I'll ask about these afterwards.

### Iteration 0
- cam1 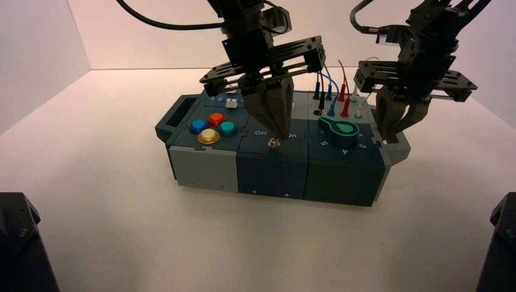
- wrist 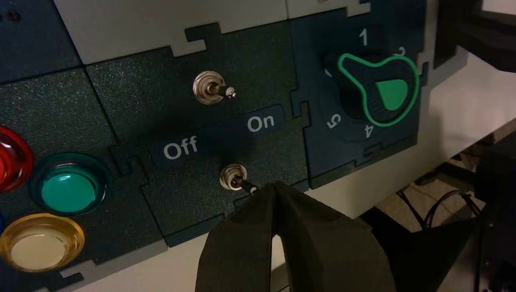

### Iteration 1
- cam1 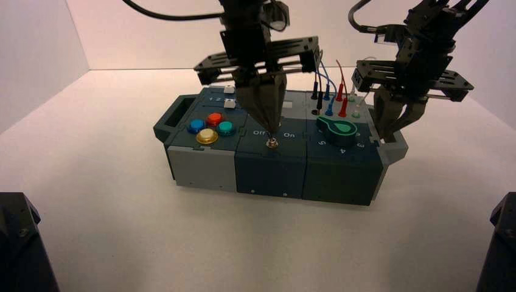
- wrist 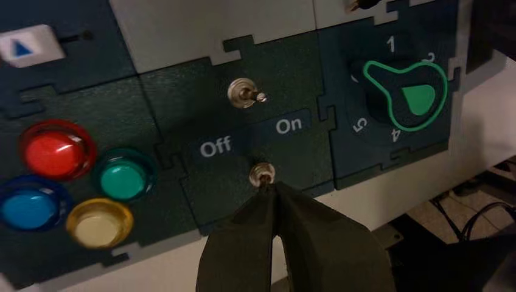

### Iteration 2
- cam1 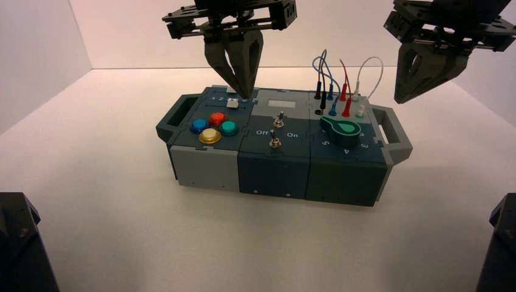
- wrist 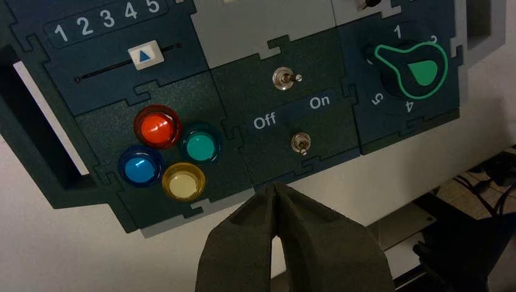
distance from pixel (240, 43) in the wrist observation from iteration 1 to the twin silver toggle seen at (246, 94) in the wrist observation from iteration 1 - 0.03m
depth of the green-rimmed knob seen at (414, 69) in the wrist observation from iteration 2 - 0.19m
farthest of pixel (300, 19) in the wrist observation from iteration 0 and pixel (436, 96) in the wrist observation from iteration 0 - pixel (436, 96) in the wrist observation from iteration 0
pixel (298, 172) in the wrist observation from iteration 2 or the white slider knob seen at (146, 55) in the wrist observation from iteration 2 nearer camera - the white slider knob seen at (146, 55) in the wrist observation from iteration 2
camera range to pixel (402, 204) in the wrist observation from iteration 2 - 0.37m
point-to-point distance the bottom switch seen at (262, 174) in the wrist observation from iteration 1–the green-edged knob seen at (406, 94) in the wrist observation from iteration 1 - 0.10m
